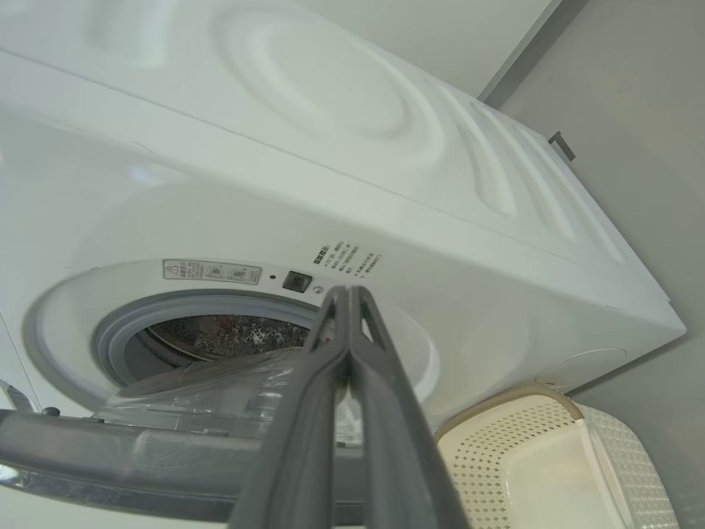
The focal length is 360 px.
Operator: Between the spot at <578, 325> and the spot at <531, 160>, what's closest to the camera? Answer in a sentence.
Robot: Out of the spot at <578, 325> and the spot at <531, 160>, closest to the camera is the spot at <578, 325>.
Operator: Between the spot at <10, 351> and the spot at <674, 445>, which is further from where the shot was taken? Answer in a sentence.
Robot: Comparing the spot at <674, 445> with the spot at <10, 351>, the object at greater depth is the spot at <674, 445>.
Operator: camera to the spot at <616, 447> longer than camera to the spot at <190, 178>?
Robot: Yes
Operator: Checking: how far is the spot at <10, 351> from the spot at <190, 178>? Answer in a sentence.
Robot: A straight line from the spot at <10, 351> to the spot at <190, 178> would be 12.3 inches long.
Operator: Compute the norm of the vector from the spot at <616, 447> to the spot at <531, 160>. Answer in a sentence.
Robot: The direct distance between the spot at <616, 447> and the spot at <531, 160> works out to 15.3 inches.
